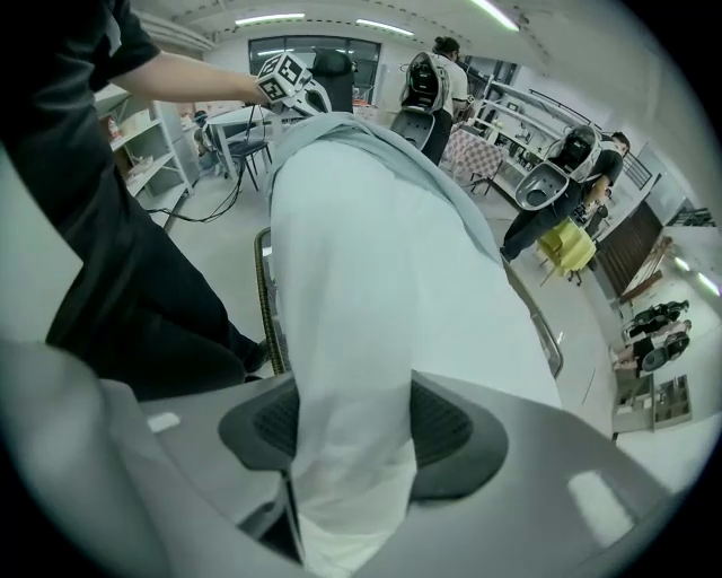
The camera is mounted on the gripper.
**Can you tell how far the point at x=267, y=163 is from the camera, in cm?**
Approximately 157.0 centimetres.

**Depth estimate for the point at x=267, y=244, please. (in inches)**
Approximately 13.5 inches.

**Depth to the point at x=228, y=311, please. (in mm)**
Approximately 904 millimetres.

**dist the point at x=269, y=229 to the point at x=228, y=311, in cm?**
Approximately 86.5 centimetres.

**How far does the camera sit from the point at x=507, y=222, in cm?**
Approximately 185.3 centimetres.

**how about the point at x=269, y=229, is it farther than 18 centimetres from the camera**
Yes.

